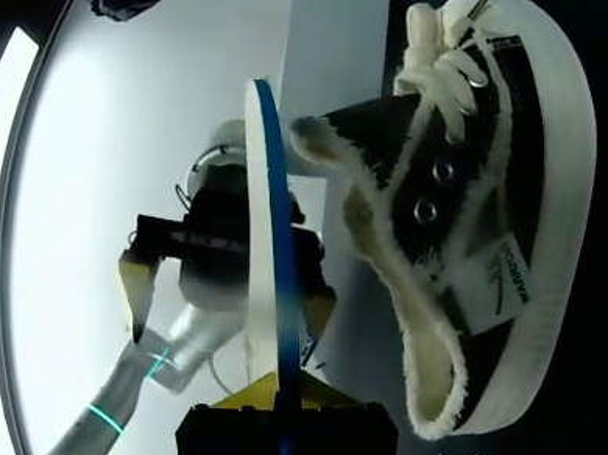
Prompt: In this picture, how far from the camera is the spot at pixel (x=21, y=356)? Roughly is fine.
Response: About 1.4 m from the camera.

Prompt: How much distance separates the camera from the spot at pixel (x=119, y=320)? Roughly is fine.
Response: Somewhere near 1.5 m.

Prompt: Give me the range from the camera to the spot at pixel (x=142, y=86). Roughly is fine.
Response: Estimated at 1.5 m.

Prompt: In this picture, how far from the camera is the spot at pixel (x=434, y=254)? Roughly is fine.
Response: It's about 0.1 m away.

Prompt: What's the distance to the spot at pixel (x=493, y=276) from the camera position? Roughly is fine.
Response: The spot at pixel (x=493, y=276) sits about 0.1 m away.

Prompt: Do you think the spot at pixel (x=164, y=74) or the spot at pixel (x=410, y=204) is closer to the camera?
Response: The nearer one is the spot at pixel (x=410, y=204).

Prompt: What's the spatial distance between the spot at pixel (x=434, y=254) and the spot at pixel (x=21, y=356)? Roughly is fine.
Response: Roughly 2.4 m in a straight line.

